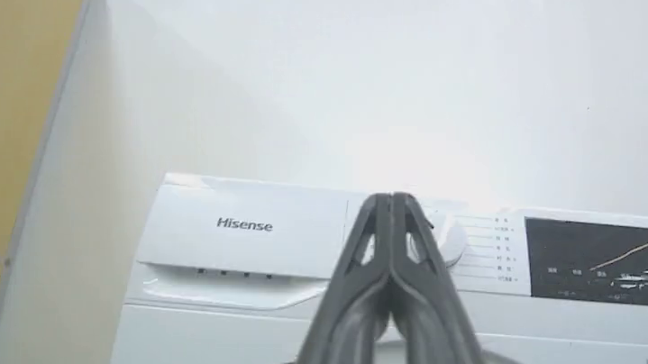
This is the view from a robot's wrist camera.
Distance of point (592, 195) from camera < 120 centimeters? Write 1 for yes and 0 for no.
1
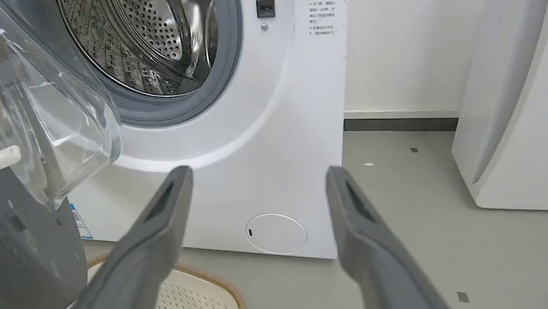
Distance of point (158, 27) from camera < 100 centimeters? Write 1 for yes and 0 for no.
1
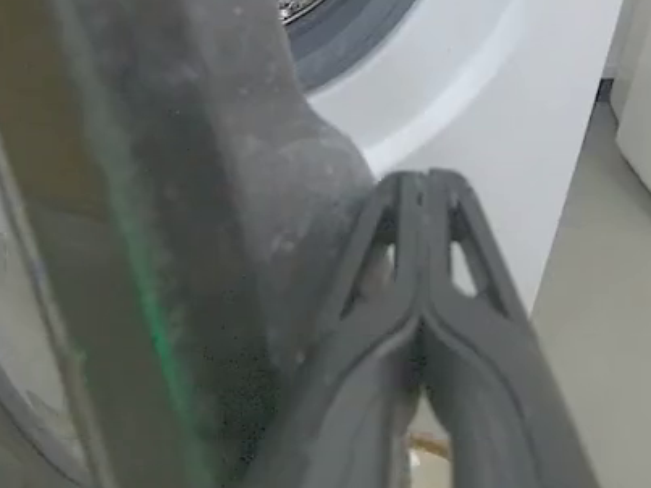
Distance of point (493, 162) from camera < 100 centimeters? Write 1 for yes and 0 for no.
1
